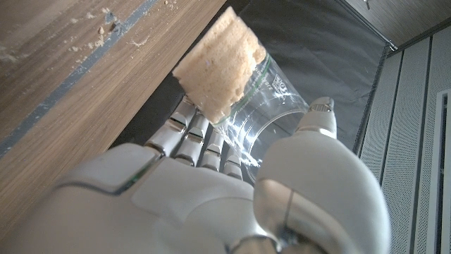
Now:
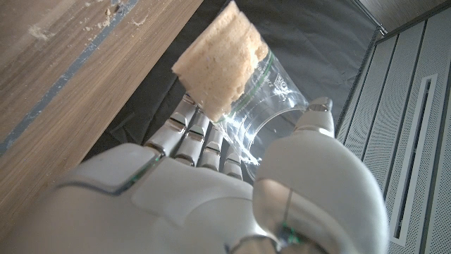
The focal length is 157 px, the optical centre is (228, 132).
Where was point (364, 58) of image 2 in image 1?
[376, 74]
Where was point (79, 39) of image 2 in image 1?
[63, 60]
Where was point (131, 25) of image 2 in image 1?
[130, 45]
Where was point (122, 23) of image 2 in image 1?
[120, 43]
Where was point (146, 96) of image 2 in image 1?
[147, 120]
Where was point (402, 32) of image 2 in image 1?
[407, 48]
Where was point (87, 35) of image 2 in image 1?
[75, 56]
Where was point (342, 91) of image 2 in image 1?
[357, 109]
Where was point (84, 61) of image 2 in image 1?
[71, 86]
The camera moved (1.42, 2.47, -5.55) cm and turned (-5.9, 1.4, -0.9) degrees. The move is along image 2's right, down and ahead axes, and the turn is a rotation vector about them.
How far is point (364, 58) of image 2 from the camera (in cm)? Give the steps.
Match in image 1: (376, 74)
Lens distortion: small, but non-square pixels can throw off triangulation
Estimated depth ≈ 88.6 cm
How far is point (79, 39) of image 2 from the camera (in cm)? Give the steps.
Match in image 1: (63, 60)
Lens distortion: small, but non-square pixels can throw off triangulation
Estimated depth ≈ 24.6 cm
